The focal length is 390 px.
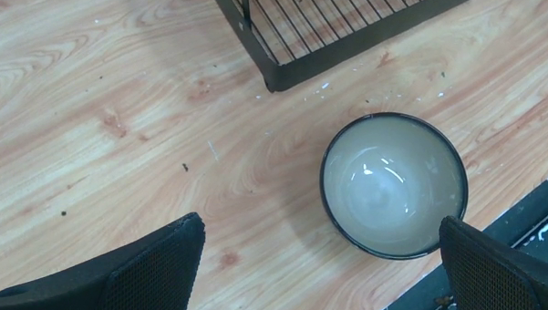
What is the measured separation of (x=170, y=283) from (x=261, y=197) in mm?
255

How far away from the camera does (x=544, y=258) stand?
35.3 cm

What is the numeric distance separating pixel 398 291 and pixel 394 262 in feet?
0.087

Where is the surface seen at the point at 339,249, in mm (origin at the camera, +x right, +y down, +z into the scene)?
(61, 88, 358)

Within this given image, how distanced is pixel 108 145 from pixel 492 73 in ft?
1.338

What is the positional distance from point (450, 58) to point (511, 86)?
75 mm

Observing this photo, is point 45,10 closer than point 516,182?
No

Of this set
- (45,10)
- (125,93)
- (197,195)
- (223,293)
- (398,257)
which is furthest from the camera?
(45,10)

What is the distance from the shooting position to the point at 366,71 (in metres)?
0.416

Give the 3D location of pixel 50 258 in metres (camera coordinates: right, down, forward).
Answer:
(-0.189, 0.089, 0.356)

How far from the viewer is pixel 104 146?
38.8cm

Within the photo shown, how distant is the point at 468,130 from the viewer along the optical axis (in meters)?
0.396

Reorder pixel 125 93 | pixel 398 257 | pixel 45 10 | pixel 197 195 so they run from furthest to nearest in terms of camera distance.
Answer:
1. pixel 45 10
2. pixel 125 93
3. pixel 197 195
4. pixel 398 257

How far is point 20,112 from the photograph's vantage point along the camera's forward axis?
15.66 inches

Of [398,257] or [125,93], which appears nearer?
[398,257]

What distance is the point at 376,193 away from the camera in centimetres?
36.1

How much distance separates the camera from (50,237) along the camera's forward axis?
361 mm

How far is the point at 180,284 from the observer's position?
127 mm

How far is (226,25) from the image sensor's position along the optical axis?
432 millimetres

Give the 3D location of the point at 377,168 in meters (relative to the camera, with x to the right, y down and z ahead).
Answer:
(0.097, 0.012, 0.360)

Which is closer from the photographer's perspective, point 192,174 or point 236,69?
point 192,174

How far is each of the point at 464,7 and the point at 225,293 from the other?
0.409 meters

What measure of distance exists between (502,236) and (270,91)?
10.85 inches
